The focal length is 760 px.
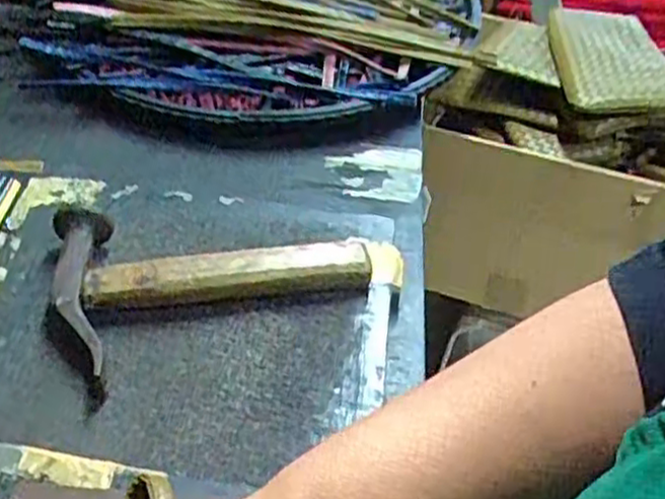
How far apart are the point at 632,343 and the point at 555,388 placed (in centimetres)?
3.4

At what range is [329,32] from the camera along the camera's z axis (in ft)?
2.35

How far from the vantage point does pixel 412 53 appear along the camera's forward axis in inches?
28.24

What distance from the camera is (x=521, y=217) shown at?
0.87 meters

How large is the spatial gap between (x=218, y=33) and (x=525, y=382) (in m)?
0.52

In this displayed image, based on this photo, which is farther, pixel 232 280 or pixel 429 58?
pixel 429 58

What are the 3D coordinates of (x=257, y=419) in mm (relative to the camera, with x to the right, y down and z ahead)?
(-42, 96, 432)

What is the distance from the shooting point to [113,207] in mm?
547

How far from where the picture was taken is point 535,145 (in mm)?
853

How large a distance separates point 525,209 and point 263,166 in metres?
0.36

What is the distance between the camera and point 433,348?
105.2 cm

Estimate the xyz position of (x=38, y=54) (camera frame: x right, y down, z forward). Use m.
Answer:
(-0.259, -0.172, 0.664)

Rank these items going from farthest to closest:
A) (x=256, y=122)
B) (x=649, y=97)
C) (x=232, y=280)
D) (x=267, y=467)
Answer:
(x=649, y=97) > (x=256, y=122) > (x=232, y=280) > (x=267, y=467)

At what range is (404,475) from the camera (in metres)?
0.27

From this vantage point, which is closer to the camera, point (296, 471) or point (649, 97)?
point (296, 471)

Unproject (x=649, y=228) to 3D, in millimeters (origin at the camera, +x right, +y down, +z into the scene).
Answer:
(351, -23, 855)

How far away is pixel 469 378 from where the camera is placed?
11.63 inches

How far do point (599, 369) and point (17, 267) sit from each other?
14.79 inches

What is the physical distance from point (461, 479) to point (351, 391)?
181 millimetres

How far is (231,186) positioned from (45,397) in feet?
0.72

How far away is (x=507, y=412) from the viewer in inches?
11.06

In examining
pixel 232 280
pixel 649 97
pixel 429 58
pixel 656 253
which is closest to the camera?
pixel 656 253

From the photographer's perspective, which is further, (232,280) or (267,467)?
(232,280)
